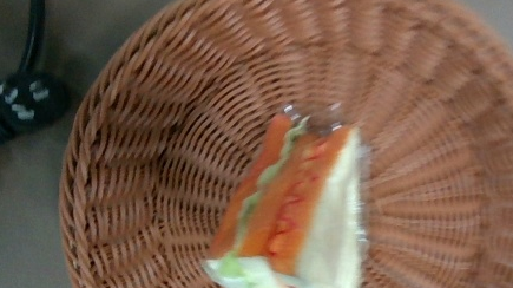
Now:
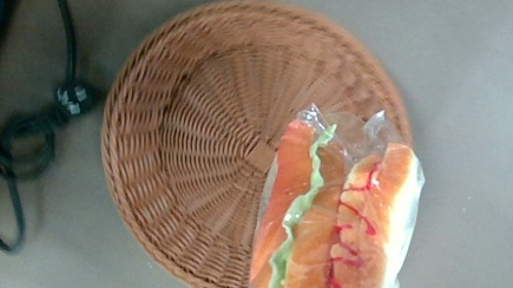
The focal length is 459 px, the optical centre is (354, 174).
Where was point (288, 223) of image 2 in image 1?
moved
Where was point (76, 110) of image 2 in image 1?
[28, 118]
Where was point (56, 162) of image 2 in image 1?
out of view
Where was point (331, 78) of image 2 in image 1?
[435, 105]
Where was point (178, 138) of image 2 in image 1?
[186, 176]
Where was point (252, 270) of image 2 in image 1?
moved
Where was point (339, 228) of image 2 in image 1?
moved
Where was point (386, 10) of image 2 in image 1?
out of view
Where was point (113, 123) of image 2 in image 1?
[87, 143]
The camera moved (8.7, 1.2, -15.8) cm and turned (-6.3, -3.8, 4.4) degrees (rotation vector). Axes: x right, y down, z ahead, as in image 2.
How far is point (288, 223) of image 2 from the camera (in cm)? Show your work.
Same point in image 1: it moved, so can't triangulate
Estimated depth ≈ 14.0 cm
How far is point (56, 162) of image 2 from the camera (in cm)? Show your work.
Same point in image 1: out of view, so can't triangulate
Estimated depth ≈ 49.4 cm
